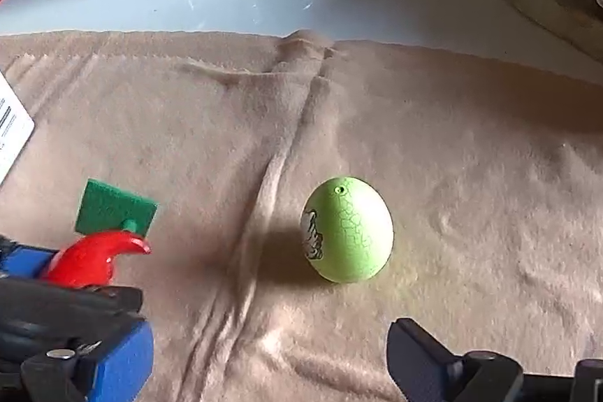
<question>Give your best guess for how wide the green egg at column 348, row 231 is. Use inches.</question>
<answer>1.8 in</answer>
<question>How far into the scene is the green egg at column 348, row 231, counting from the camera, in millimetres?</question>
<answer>243 mm</answer>
